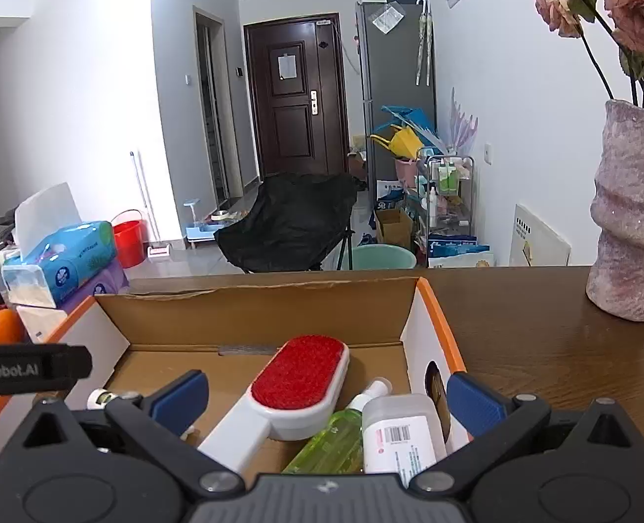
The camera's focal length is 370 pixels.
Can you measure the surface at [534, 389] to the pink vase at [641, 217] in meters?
0.21 m.
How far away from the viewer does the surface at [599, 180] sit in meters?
0.32 m.
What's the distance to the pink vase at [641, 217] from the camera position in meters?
0.26 m.
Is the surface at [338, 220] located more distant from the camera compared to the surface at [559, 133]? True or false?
True.
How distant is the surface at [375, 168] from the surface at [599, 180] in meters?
2.64 m.
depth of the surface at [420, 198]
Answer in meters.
2.09 m.
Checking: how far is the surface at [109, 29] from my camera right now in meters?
2.02 m.
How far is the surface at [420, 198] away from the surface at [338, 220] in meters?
0.79 m.
